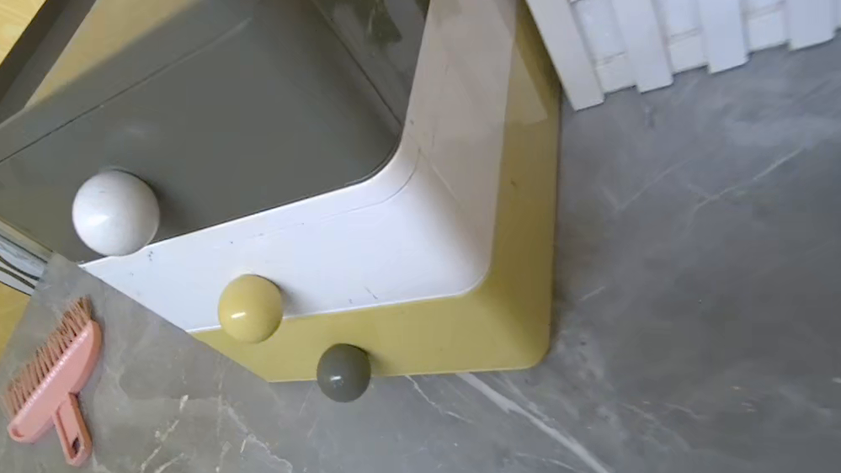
The yellow knob at 250,306 — how wide is it in reality?
2.8 centimetres.
Find the real distance, not the image one, between the grey knob at 342,373 and the white knob at 114,213.
13.8 centimetres.
How far off is the yellow knob at 250,306 from whoever took this picture?
24.6 centimetres.
From this vantage point, how far off is the white knob at 114,213?
19.8 centimetres.
